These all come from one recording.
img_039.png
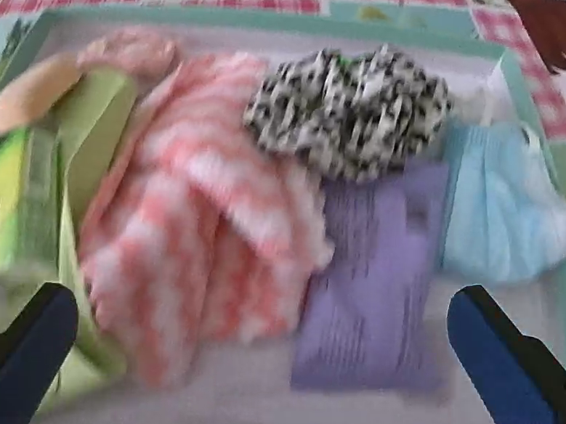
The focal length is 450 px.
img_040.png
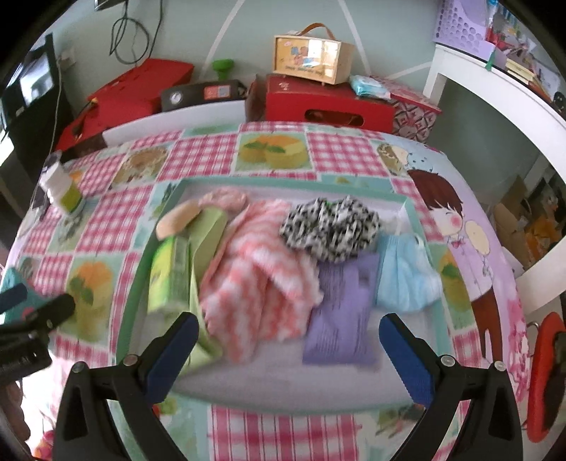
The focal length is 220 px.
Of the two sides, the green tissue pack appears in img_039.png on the left.
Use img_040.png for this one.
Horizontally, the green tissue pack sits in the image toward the left.
